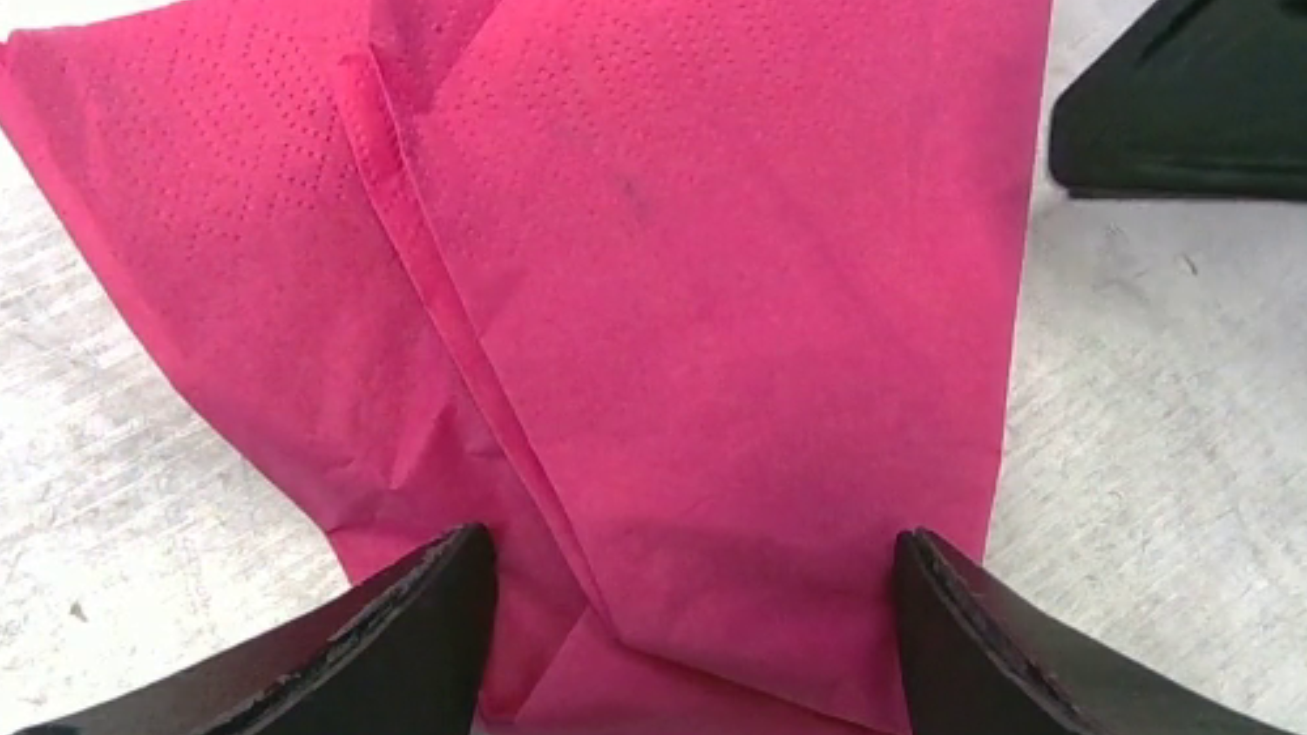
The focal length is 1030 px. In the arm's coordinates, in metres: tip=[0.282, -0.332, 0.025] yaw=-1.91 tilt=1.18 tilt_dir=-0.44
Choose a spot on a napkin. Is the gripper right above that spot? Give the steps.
Napkin: pixel (539, 223)
Where the gripper would land: (694, 548)
Error right in the image ≈ -0.025 m
Error up in the image ≈ 0.040 m
Image right, in the arm's axes = (cos(yaw), sin(yaw)) = (cos(-1.91), sin(-1.91)) = (-0.333, -0.943)
Image up, in the arm's axes = (-sin(yaw), cos(yaw)) = (0.943, -0.333)
Move = error right × image right + error up × image up = -0.025 × (-0.333, -0.943) + 0.040 × (0.943, -0.333) = (0.046, 0.010) m
Goal = tip + move = (0.282, -0.332) + (0.046, 0.010) = (0.328, -0.322) m
Length of the move = √(0.046² + 0.010²) = 0.047 m
Lined up (within 0.02 m)? 0.047 ≥ 0.02, so no
